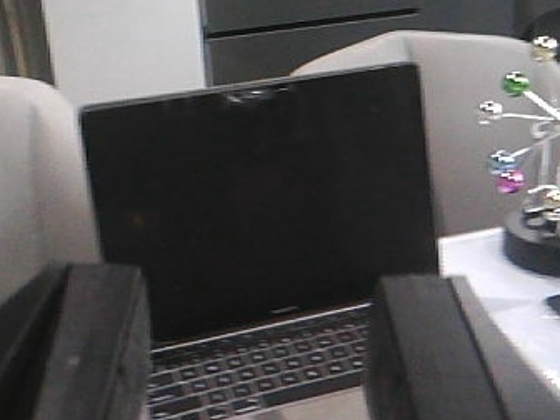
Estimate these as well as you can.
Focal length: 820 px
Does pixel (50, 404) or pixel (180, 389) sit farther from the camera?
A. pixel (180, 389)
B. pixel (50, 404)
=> A
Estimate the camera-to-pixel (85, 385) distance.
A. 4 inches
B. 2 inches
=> A
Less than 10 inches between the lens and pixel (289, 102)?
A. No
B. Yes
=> A
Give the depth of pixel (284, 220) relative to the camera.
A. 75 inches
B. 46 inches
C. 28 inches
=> C
